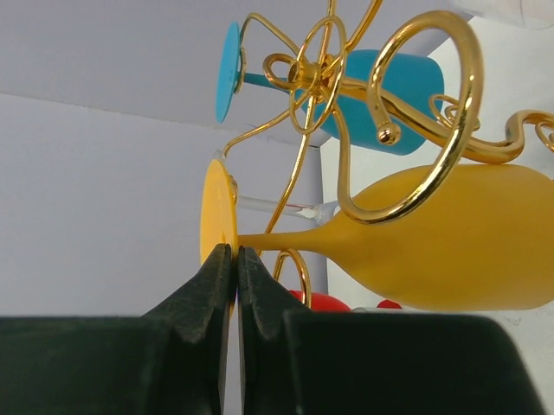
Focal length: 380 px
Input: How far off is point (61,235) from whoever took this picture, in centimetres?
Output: 59.0 cm
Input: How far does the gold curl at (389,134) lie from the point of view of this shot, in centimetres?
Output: 9.8 cm
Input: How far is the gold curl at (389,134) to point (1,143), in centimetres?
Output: 70.3 cm
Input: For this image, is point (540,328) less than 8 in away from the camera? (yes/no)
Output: no
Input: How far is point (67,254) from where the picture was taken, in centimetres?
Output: 58.6 cm
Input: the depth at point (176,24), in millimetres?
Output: 510 mm
